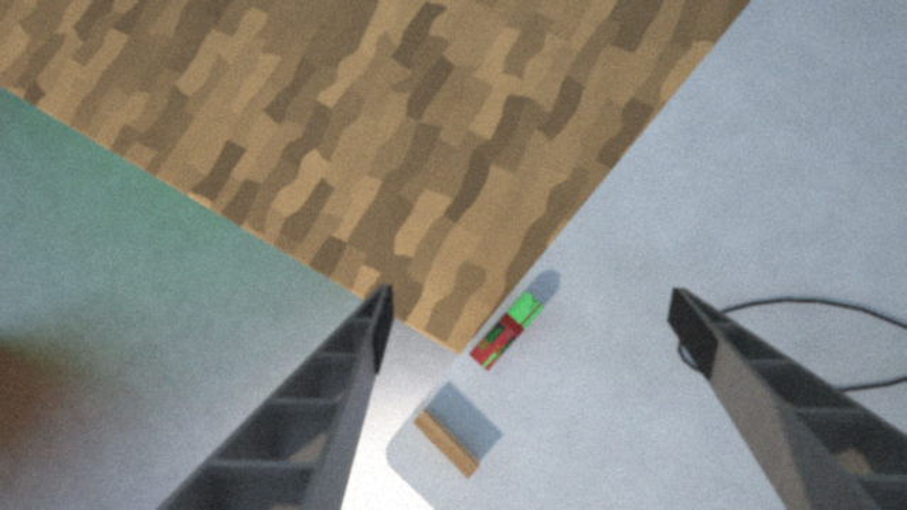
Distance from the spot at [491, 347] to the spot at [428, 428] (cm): 8
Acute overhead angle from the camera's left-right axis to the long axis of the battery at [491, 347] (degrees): 47
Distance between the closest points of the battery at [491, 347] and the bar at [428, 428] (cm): 6
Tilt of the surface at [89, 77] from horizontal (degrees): 0
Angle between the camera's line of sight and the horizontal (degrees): 78
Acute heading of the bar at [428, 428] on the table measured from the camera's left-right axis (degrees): 43
